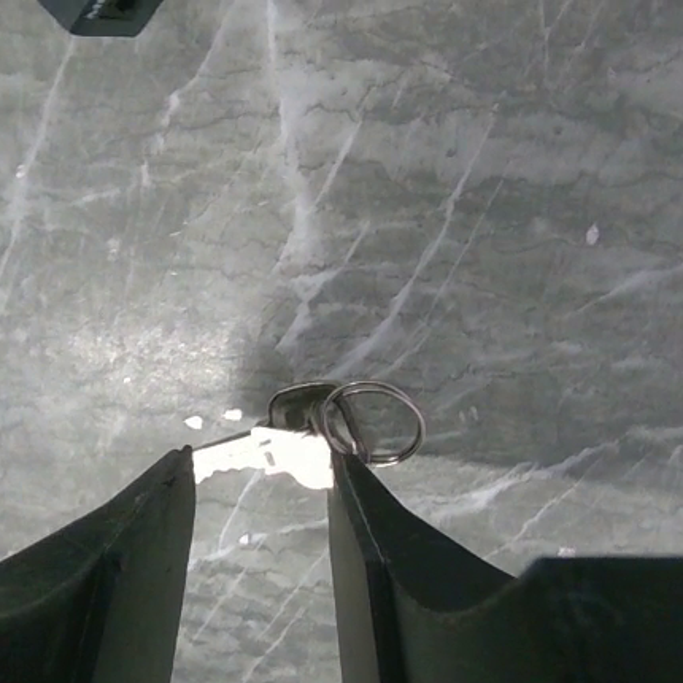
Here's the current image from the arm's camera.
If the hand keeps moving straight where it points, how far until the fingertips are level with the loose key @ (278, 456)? 1.2 centimeters.
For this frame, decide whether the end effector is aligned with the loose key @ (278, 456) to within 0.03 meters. Yes.
